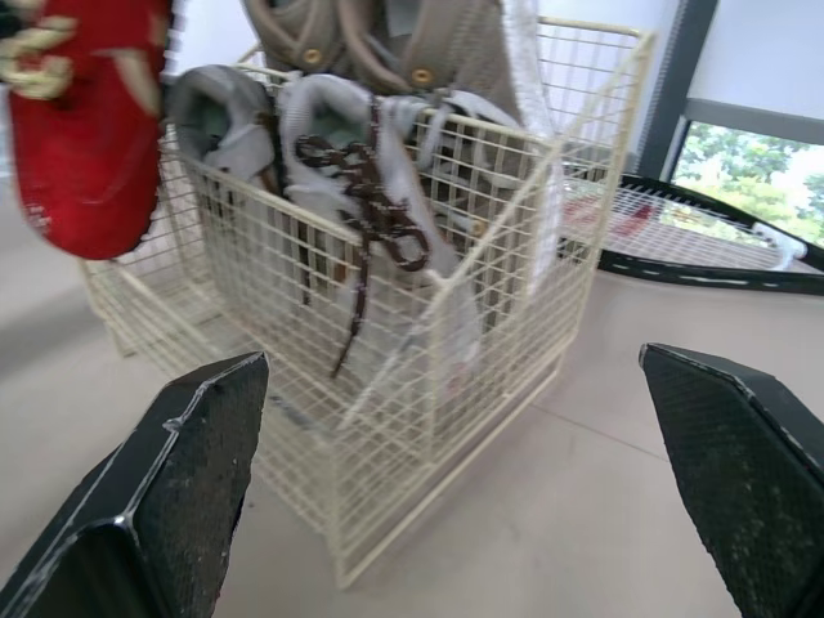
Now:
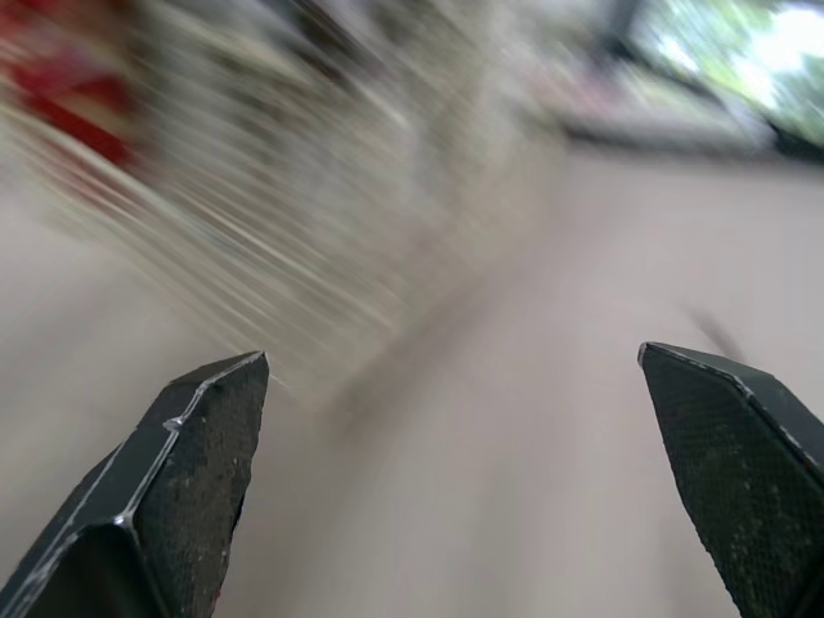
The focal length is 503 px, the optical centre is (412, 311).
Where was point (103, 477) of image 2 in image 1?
on the gripper
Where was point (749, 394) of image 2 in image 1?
on the gripper
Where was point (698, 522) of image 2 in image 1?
on the gripper
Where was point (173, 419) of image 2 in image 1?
on the gripper
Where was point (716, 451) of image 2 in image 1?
on the gripper
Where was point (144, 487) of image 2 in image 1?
on the gripper
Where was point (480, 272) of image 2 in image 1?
[519, 402]
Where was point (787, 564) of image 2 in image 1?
on the gripper
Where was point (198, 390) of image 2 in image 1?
on the gripper
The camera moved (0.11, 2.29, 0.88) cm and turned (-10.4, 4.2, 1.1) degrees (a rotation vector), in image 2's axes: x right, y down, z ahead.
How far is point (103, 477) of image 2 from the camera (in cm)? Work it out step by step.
Same point in image 1: it moves with the camera, so can't triangulate
Depth by eye: about 5.9 cm
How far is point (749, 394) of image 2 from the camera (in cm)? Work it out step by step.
Same point in image 1: it moves with the camera, so can't triangulate
Depth by eye: about 6.9 cm
